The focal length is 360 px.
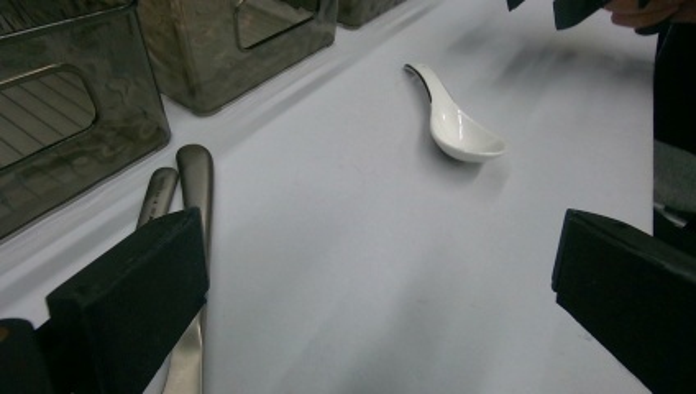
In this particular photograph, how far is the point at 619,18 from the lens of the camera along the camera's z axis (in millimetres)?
308

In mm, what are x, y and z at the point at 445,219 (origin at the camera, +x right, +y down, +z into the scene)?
(53, 12, 195)

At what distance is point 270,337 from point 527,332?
11.1 cm

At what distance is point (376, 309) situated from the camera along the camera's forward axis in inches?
6.11

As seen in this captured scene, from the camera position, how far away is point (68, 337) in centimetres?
5.1

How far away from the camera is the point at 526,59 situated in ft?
1.11

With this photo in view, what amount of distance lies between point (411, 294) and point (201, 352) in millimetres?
90

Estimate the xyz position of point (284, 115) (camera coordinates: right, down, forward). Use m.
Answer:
(-0.042, -0.055, 0.238)

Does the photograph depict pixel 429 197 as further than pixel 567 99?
No

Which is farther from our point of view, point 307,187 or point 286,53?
point 286,53

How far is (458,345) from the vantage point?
0.487 feet

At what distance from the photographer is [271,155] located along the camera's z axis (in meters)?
0.21

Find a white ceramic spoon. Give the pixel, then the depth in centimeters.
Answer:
(458, 130), 24.4 centimeters

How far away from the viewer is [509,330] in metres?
0.16

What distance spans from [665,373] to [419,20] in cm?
37.6

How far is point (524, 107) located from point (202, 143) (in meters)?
0.24

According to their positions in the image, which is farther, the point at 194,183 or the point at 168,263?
the point at 194,183

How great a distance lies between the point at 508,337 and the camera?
6.05 inches
